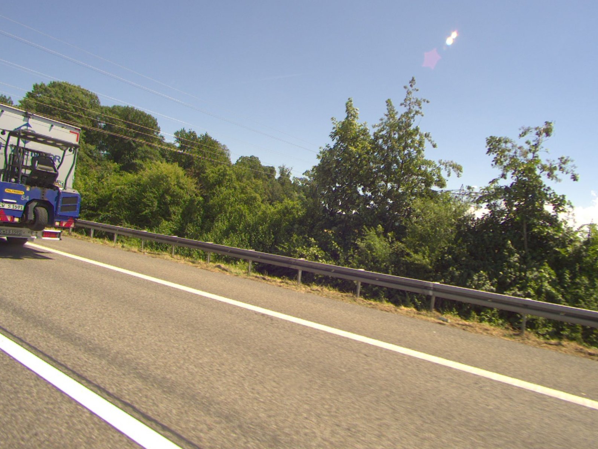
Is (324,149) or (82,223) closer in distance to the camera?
(82,223)

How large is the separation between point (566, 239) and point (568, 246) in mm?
200

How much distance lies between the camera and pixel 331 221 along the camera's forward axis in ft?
48.2

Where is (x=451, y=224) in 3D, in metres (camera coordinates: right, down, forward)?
(5.04, 0.00, 11.88)

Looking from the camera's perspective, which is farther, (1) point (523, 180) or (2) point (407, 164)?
(2) point (407, 164)

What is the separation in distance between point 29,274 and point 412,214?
9.84m

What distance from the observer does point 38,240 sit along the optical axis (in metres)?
9.82

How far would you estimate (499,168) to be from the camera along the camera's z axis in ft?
34.4

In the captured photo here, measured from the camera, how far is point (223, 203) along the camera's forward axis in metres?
17.5

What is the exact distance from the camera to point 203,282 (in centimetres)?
947

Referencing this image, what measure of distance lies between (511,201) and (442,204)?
6.52 feet

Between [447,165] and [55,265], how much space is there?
12.3 meters

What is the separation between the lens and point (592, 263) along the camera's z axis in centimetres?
910

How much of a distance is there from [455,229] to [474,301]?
3.26 m

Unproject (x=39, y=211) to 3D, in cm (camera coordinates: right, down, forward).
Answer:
(-509, -23, 761)

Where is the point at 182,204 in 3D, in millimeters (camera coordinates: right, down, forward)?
(-5985, -971, 19599)

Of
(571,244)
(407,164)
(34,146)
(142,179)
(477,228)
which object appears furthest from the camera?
(142,179)

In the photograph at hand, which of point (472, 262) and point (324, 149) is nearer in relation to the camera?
point (472, 262)

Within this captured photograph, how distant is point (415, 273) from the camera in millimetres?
11297

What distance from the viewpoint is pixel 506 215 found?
10.6 meters

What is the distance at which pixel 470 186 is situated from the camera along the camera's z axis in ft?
36.0

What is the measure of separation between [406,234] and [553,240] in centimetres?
436

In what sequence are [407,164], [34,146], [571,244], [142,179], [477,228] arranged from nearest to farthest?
[34,146]
[571,244]
[477,228]
[407,164]
[142,179]
